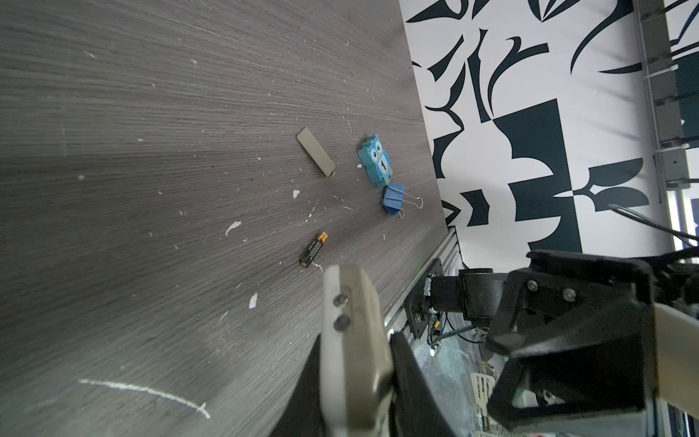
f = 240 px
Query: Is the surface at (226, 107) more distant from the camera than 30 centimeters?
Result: No.
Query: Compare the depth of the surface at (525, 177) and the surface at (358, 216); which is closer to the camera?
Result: surface at (358, 216)
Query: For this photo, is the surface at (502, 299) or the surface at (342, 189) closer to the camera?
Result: surface at (502, 299)
